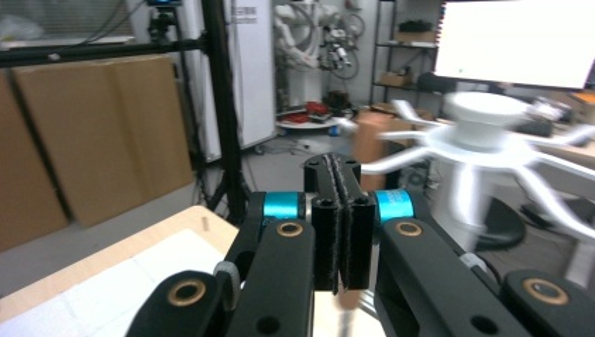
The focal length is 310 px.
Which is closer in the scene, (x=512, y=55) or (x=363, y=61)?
(x=512, y=55)

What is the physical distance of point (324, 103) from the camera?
10.672 ft

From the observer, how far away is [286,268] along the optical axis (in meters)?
0.056

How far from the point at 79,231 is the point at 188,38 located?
1304 millimetres

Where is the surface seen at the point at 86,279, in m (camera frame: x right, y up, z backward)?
(-0.422, -0.223, -0.608)

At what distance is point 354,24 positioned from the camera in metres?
3.193

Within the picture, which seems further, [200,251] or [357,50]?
[357,50]

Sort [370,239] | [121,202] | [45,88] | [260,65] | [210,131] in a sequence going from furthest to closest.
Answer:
1. [260,65]
2. [210,131]
3. [121,202]
4. [45,88]
5. [370,239]

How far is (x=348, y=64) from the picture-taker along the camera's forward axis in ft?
9.824

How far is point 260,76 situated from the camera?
7.949ft

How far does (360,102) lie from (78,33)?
8.568ft

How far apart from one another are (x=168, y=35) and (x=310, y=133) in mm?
1988

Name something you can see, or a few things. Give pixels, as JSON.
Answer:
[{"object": "hooked crown", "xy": [485, 112]}]

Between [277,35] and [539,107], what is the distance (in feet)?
6.508

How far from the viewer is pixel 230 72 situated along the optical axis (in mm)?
1419

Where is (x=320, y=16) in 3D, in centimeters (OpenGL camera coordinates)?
(22.9, 150.4, -301.1)

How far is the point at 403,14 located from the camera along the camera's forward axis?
2.873m

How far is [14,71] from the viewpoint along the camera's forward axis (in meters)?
1.427
